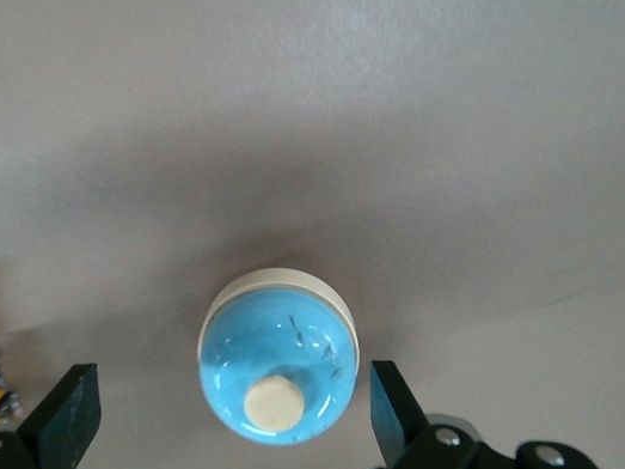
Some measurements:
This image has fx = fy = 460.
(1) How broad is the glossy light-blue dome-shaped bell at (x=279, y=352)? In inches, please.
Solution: About 2.3 in across.
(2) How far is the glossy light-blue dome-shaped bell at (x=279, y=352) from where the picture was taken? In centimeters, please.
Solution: Its depth is about 15.5 cm.
